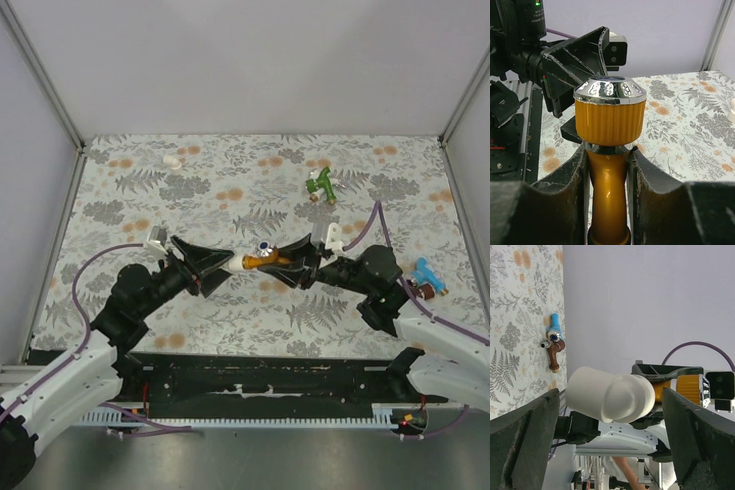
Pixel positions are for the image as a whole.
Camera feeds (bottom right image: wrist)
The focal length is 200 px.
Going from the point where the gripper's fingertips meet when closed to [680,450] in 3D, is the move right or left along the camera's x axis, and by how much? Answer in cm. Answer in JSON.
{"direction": "right", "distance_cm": 3.9}

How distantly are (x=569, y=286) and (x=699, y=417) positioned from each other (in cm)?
79.6

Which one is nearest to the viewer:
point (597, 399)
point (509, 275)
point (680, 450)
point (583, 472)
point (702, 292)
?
point (680, 450)

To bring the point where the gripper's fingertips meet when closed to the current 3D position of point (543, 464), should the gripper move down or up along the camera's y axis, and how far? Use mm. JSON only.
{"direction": "down", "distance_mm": 36}

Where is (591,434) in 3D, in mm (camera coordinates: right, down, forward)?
(-53, 168, 498)

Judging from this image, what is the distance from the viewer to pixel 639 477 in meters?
1.004

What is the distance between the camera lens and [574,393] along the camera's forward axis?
0.136 metres

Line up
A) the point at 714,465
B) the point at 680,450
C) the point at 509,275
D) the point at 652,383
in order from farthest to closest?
the point at 509,275 > the point at 652,383 > the point at 680,450 > the point at 714,465

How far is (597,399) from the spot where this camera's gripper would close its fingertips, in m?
0.020

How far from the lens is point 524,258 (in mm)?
450

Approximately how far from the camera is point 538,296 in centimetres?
52.8

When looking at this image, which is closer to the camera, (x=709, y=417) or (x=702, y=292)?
(x=709, y=417)

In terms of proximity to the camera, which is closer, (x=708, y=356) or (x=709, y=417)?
(x=709, y=417)

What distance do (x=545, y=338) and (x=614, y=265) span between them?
412mm

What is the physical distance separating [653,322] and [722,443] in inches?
29.39

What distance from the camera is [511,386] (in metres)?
0.403

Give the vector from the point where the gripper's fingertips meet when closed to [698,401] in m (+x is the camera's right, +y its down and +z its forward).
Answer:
(0.084, 0.013, 0.043)

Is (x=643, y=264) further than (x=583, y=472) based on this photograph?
No

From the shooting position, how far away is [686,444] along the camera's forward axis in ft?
0.326

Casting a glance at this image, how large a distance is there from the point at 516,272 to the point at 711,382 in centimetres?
43.7

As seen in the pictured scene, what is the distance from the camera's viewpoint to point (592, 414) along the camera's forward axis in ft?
0.452

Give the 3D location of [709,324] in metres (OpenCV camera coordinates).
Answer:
(0.369, -0.163, 0.759)

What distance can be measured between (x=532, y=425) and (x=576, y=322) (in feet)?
2.416

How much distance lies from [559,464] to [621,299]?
63.9cm

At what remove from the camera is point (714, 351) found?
0.770m

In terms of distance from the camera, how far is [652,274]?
754 millimetres

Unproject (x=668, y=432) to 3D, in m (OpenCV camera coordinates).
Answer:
(0.037, 0.043, 0.130)
